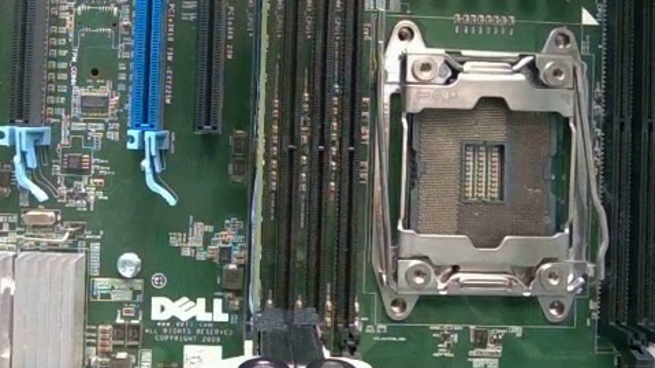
### what is distance between the empty processor socket at (488, 153) and the finned silver heatsink at (11, 315)
Tell me briefly.
Best guess: 171mm.

### open gripper how much for the empty processor socket at (488, 153)? Tell me briefly.
I'd say 46mm.

### what is distance of the empty processor socket at (488, 153) to the camera
Tell me briefly.
Maybe 188mm.

### Distance of the motherboard at (97, 201) from the lens? Tell me briefly.
Approximately 187mm.

### Guess how far the finned silver heatsink at (11, 315) is from the lens. Tell me briefly.
The camera is 177mm from the finned silver heatsink at (11, 315).

